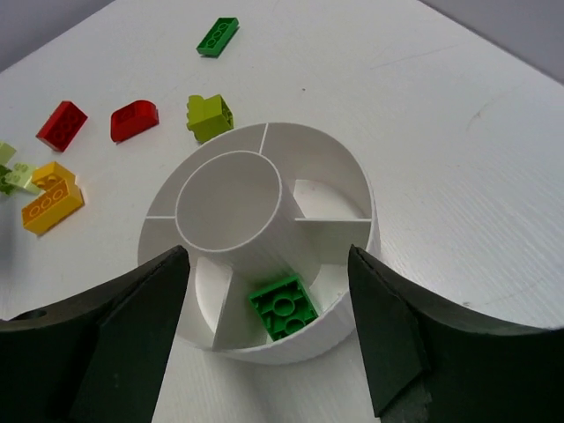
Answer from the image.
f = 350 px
Operator: Can you estimate how far the white dish located at (369, 221) is from the red lego located at (62, 126), in cm?
Robot: 46.3
Operator: The red lego located at (62, 126), length end to end, in cm?
Robot: 6.6
Operator: Which has more distance from the camera: the white dish located at (369, 221) or the red lego located at (62, 126)?
Robot: red lego
